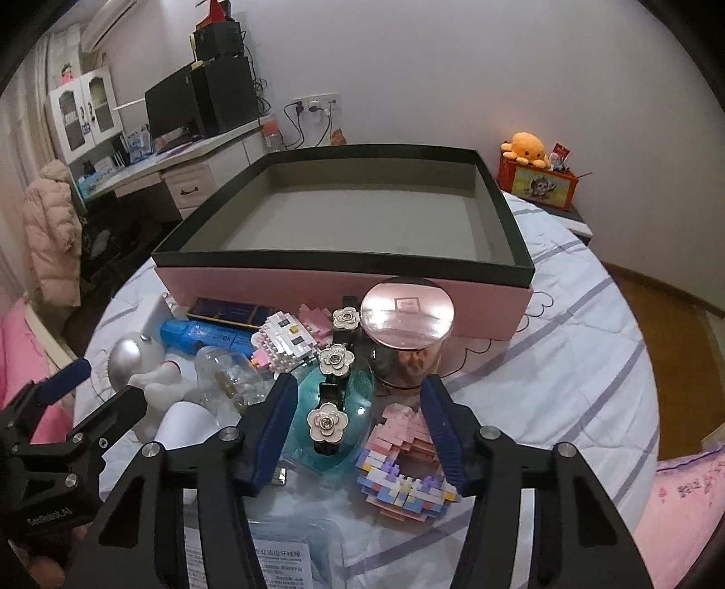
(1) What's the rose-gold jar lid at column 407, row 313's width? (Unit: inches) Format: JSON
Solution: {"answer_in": 1.7}
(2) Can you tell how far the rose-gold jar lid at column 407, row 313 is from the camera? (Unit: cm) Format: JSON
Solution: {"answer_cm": 13.0}
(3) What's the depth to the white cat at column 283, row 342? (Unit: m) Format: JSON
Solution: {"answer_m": 0.154}
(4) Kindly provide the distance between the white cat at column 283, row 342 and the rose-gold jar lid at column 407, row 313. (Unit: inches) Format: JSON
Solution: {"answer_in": 2.8}
